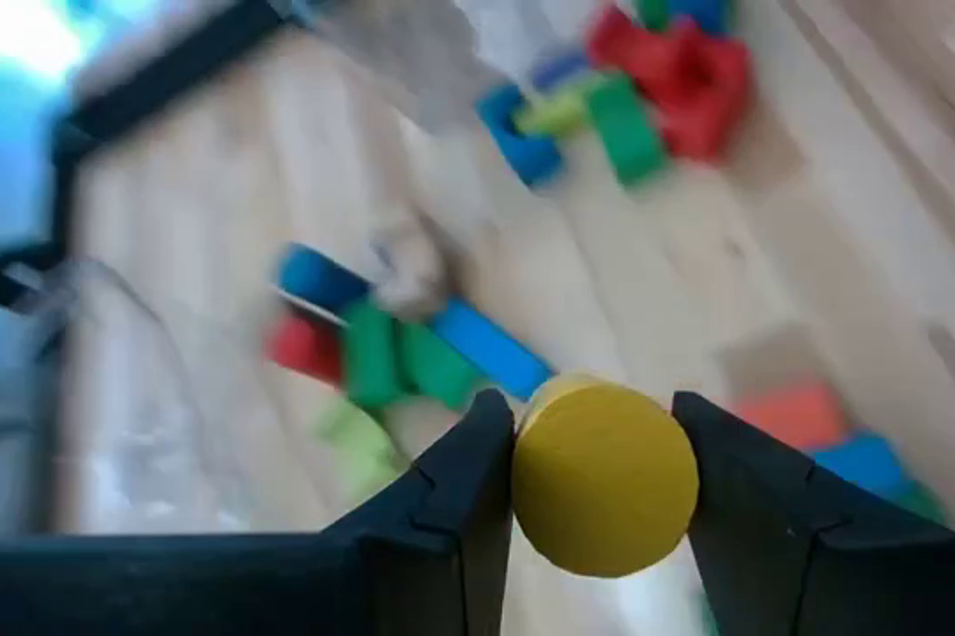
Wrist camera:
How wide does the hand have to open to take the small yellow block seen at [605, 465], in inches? That'd be about 1.1 inches.
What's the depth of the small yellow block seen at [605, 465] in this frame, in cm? 8.5 centimeters from the camera.
